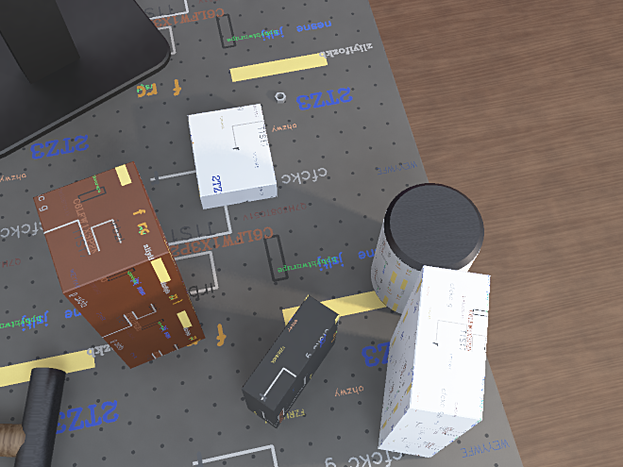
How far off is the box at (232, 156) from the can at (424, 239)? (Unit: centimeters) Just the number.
21.0
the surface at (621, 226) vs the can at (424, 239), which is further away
surface at (621, 226)
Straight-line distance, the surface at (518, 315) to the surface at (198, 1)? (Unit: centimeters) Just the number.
97.1
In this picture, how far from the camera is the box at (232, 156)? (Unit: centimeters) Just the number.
64.1
